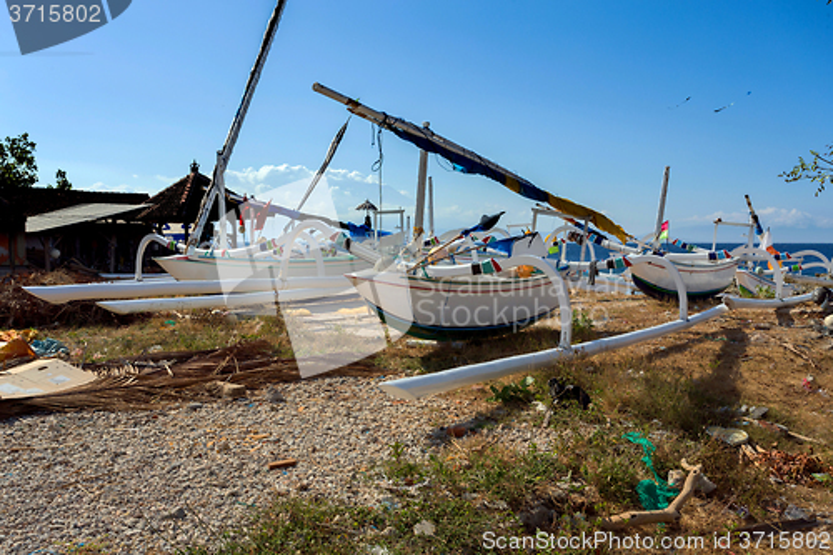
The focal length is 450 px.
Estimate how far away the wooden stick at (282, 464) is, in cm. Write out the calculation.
Edges: (267, 466), (297, 461)
Actual size ≈ 25.6 cm
Apparent size = √((297 − 267)² + (466 − 461)²) = 30 px
Distance from the camera = focal length × actual size / apparent size = 450 × 25.6 / 30 = 384.0 cm
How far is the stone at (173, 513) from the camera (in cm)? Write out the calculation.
Edges: (160, 515), (186, 514)
Actual size ≈ 18.0 cm
Apparent size = √((186 − 160)² + (515 − 514)²) = 26 px
Distance from the camera = focal length × actual size / apparent size = 450 × 18.0 / 26 = 311.5 cm
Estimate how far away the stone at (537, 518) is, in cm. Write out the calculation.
Edges: (522, 524), (554, 511)
Actual size ≈ 25.1 cm
Apparent size = √((554 − 522)² + (524 − 511)²) = 35 px
Distance from the camera = focal length × actual size / apparent size = 450 × 25.1 / 35 = 322.7 cm
